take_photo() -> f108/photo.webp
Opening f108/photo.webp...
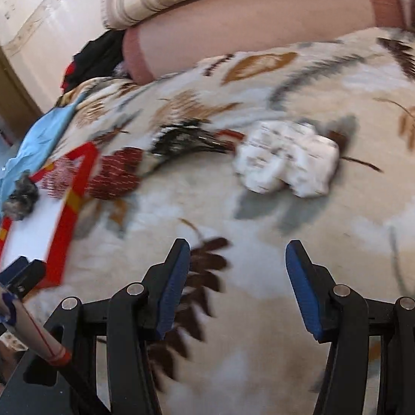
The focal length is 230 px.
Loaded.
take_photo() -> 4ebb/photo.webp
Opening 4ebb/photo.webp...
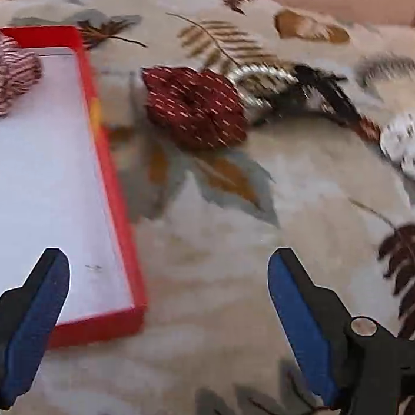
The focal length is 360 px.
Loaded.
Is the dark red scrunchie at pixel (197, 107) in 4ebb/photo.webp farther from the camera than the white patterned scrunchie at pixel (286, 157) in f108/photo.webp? yes
